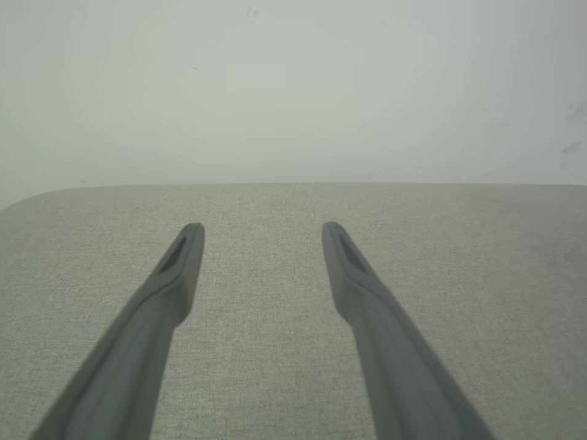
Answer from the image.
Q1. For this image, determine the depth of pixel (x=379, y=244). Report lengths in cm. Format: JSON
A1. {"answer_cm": 34.7}

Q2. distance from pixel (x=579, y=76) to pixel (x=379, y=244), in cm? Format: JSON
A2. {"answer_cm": 66.4}

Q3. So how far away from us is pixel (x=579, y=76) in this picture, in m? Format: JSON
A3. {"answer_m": 0.627}

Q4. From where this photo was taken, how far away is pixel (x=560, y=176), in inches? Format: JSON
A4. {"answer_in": 29.6}

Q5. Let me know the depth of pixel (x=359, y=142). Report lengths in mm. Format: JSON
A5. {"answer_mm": 655}

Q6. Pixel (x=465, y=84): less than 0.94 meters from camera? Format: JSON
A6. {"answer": true}

